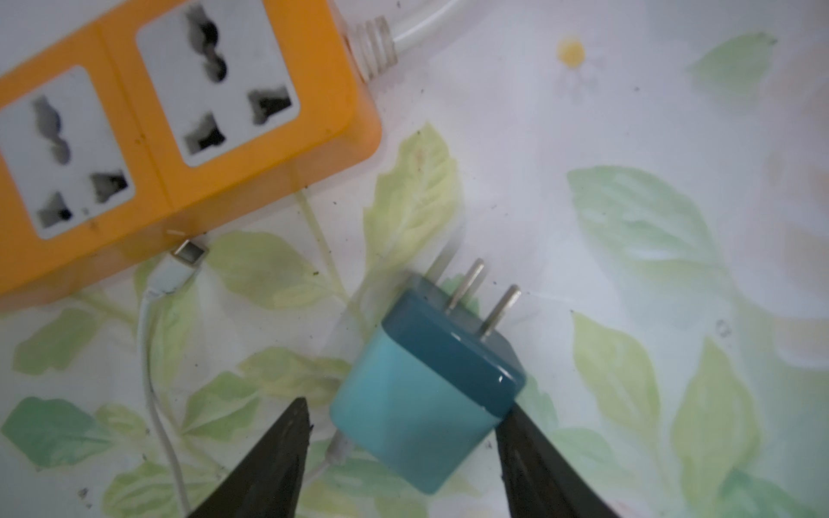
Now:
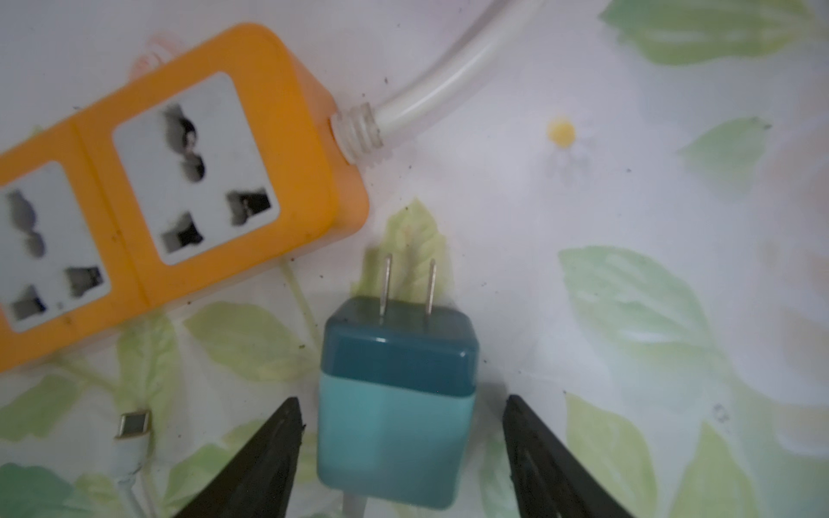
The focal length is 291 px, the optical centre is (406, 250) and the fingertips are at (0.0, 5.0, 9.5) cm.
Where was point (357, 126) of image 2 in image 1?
[373, 38]
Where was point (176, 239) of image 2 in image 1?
[198, 145]
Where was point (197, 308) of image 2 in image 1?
[214, 238]
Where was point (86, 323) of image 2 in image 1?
[110, 229]
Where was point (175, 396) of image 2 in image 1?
[192, 326]
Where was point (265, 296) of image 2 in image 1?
[280, 223]
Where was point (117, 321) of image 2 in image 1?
[141, 226]
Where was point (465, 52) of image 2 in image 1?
out of view
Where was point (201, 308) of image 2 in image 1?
[218, 237]
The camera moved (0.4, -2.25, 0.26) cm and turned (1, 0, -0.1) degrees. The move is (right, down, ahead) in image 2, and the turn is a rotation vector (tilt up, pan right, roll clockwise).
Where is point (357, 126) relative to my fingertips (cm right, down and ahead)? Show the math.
Same point in image 1: (373, 38)
Lens distortion: small
With the camera's turn undone = (373, 38) rotated by (-1, 0, 0.1) degrees = (374, 46)
Parallax in y = 46 - 126 = -80 px
Pixels from centre = 46 - 250 = -204 px
Depth = (focal length · move down - pixels from centre · move ahead) / parallax = (291 · (-2.25) - (-204) · 0.26) / (-80) = (-654.75 - (-53.04)) / (-80) = -601.71 / (-80) = 7.5 cm
Right of the camera ≈ -1.3 cm
Down from the camera ≈ -3.0 cm
Offset = (right, down, depth) - fingertips = (-1.3, -3.0, 7.5) - (0.0, 5.0, 9.5) = (-1.3, -8.0, -2.0) cm
Is that point where the fingertips would close? no
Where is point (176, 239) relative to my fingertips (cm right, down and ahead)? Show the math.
Same point in image 1: (198, 145)
Lens distortion: small
With the camera's turn undone = (198, 145) rotated by (-1, 0, 0.1) degrees = (199, 150)
Parallax in y = 150 - 239 = -89 px
Pixels from centre = 150 - 250 = -100 px
Depth = (focal length · move down - pixels from centre · move ahead) / parallax = (291 · (-2.25) - (-100) · 0.26) / (-89) = (-654.75 - (-26)) / (-89) = -628.75 / (-89) = 7.1 cm
Right of the camera = (x - centre x) · depth / focal length = (176 - 406) · 7.1 / 291 = -5.6 cm
Down from the camera = (y - centre y) · depth / focal length = (239 - 250) · 7.1 / 291 = -0.3 cm
Offset = (right, down, depth) - fingertips = (-5.6, -0.3, 7.1) - (0.0, 5.0, 9.5) = (-5.6, -5.3, -2.4) cm
Is that point where the fingertips would close? no
